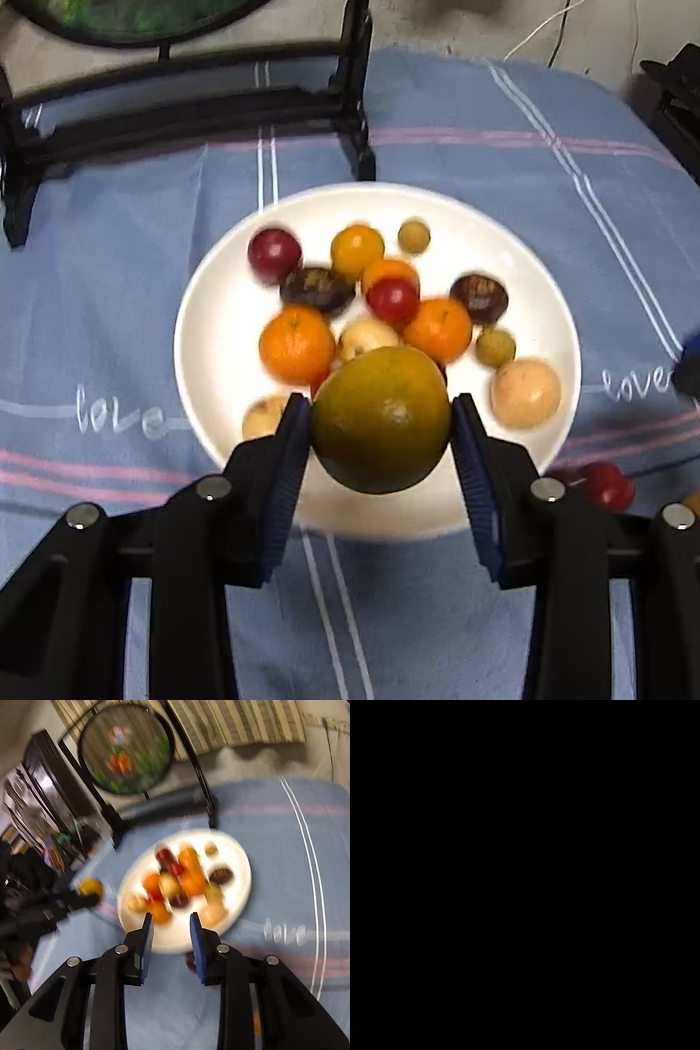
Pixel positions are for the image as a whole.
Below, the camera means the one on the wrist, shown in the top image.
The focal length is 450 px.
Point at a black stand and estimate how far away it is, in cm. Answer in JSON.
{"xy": [182, 125], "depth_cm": 36.8}
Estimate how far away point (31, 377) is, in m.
0.238
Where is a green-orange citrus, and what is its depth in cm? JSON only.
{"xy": [383, 420], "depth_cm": 10.6}
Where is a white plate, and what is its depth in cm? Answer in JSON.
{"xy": [232, 293], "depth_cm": 28.9}
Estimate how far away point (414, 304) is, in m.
0.261
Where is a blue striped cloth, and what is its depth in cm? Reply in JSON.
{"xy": [50, 337], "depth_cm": 25.8}
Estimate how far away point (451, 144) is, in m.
0.436
